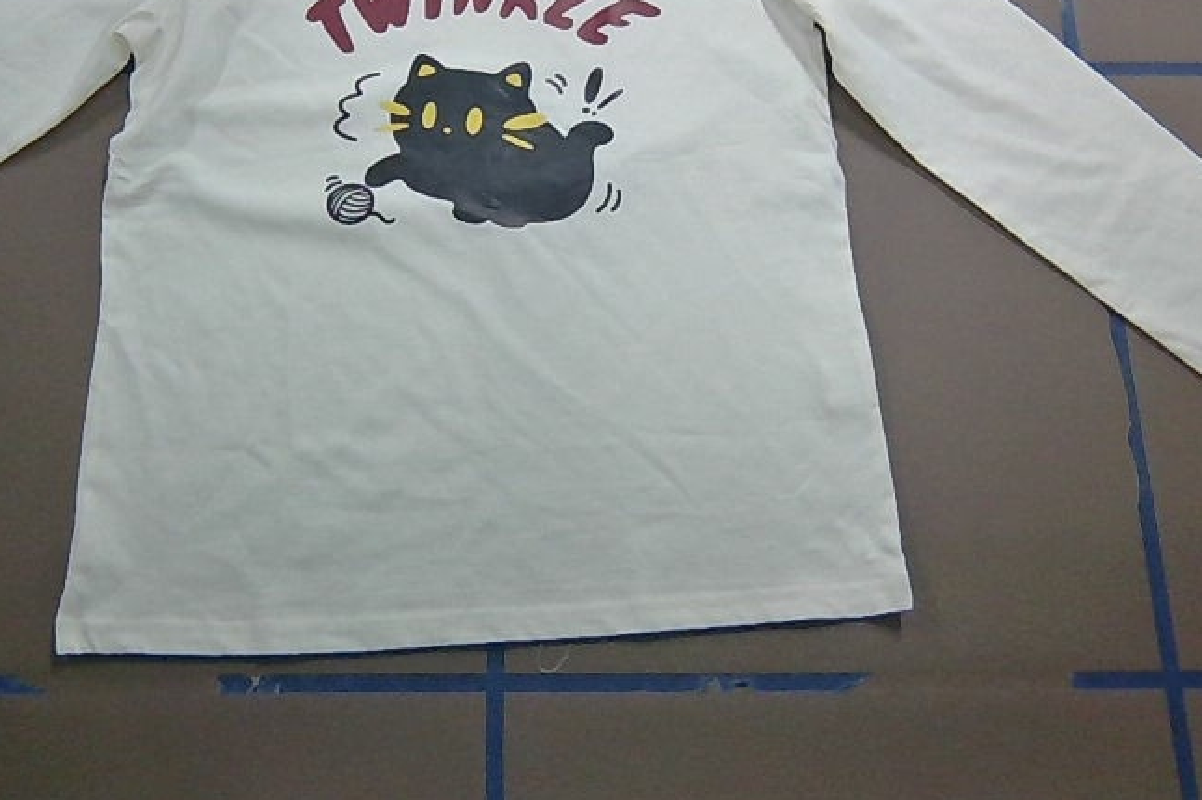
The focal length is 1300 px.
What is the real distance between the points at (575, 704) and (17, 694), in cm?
32.3
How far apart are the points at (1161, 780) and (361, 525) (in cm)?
48.4
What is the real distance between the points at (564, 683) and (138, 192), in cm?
41.5
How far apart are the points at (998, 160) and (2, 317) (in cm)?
66.2
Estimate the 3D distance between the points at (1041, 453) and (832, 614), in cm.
17.2
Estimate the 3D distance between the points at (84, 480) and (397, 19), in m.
0.368
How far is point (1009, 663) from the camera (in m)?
0.765
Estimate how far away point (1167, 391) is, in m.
0.823
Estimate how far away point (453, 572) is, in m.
0.779
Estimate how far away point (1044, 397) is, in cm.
82.3
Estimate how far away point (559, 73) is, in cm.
89.6
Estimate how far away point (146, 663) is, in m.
0.759
